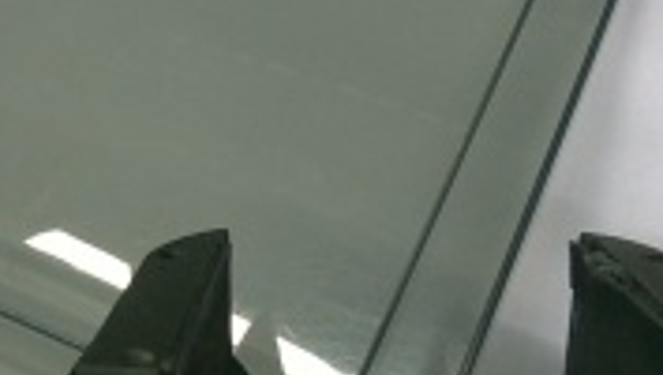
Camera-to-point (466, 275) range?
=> 0.129 meters.
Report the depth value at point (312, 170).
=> 0.140 meters.
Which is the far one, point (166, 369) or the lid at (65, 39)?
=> The lid at (65, 39).
